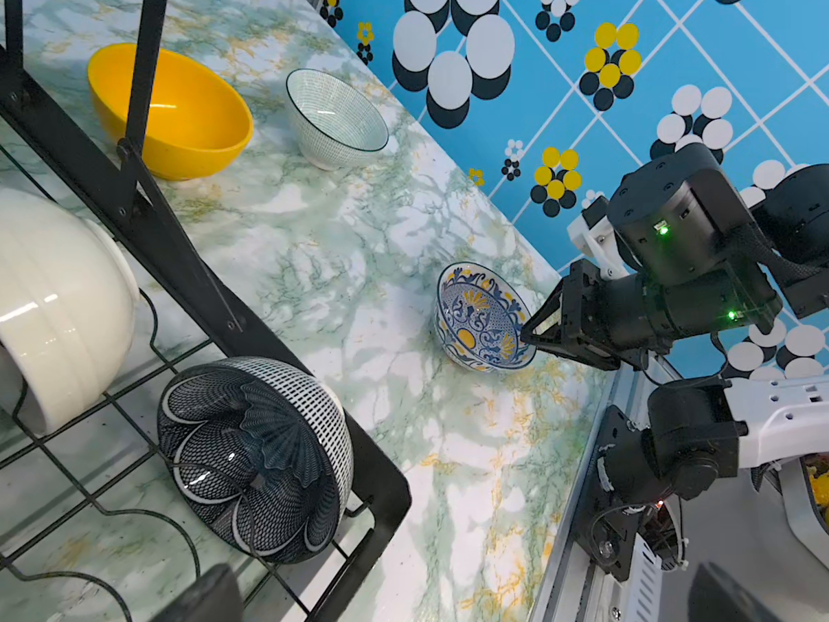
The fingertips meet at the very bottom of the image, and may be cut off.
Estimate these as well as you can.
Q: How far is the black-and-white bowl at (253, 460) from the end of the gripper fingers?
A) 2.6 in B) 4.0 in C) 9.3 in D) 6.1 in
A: C
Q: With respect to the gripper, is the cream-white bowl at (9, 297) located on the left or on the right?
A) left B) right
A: A
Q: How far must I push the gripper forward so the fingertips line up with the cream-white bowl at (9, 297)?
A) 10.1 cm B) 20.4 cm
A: A
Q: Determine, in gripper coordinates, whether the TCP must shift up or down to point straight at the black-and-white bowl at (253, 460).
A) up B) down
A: B
